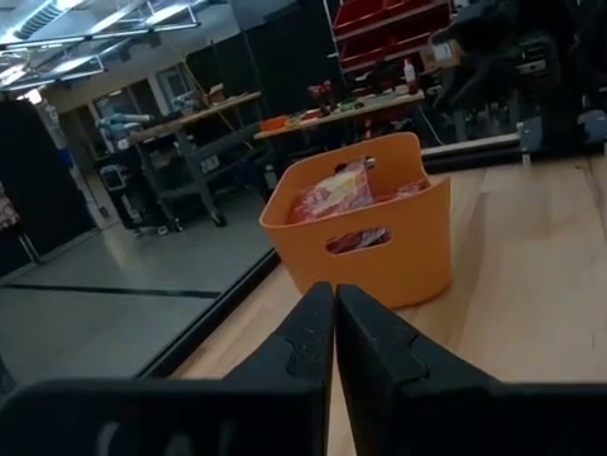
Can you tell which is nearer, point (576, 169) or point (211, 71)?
point (576, 169)

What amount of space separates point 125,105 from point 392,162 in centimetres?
552.3

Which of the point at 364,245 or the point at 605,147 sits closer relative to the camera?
the point at 364,245

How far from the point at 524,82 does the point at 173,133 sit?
4.087 metres

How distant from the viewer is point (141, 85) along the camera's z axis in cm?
533.2

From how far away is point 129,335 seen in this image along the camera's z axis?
8.571 feet

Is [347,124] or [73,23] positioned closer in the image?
[347,124]

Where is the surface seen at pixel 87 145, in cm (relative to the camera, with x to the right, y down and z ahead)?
(-278.5, -106.9, 526.0)

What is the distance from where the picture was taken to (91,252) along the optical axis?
471.7 centimetres

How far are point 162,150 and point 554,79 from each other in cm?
442.1

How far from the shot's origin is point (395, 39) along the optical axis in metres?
4.445

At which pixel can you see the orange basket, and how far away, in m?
[402, 253], 0.384 m

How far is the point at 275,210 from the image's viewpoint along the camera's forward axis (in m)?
0.471

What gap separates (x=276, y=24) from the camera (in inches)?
188.86

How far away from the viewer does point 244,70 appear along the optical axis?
5.054 metres

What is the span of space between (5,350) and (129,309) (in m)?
0.923

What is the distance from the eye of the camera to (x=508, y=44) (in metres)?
0.513

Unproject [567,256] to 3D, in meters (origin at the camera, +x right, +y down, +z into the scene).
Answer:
(0.267, 0.029, 0.412)
